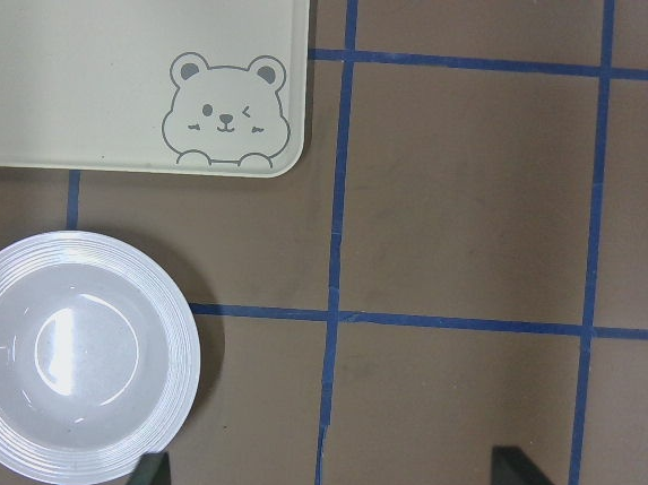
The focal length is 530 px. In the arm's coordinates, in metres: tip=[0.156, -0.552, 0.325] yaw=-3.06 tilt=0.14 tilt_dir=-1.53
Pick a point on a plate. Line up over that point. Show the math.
Plate: at (74, 351)
Where the gripper would land: (301, 344)
Error right in the picture ~ -0.207 m
Error up in the picture ~ -0.001 m
Picture right, in the arm's axes = (cos(yaw), sin(yaw)) = (cos(-3.06), sin(-3.06)) = (-0.997, -0.082)
Picture up, in the arm's axes = (-sin(yaw), cos(yaw)) = (0.082, -0.997)
Move = error right * picture right + error up * picture up = -0.207 * (-0.997, -0.082) + (-0.001) * (0.082, -0.997) = (0.206, 0.018) m
Goal = tip + move = (0.156, -0.552) + (0.206, 0.018) = (0.362, -0.534) m
Length of the move = sqrt(0.206**2 + 0.018**2) = 0.207 m
Lined up to begin with (within 0.02 m)? 0.207 >= 0.02, so no
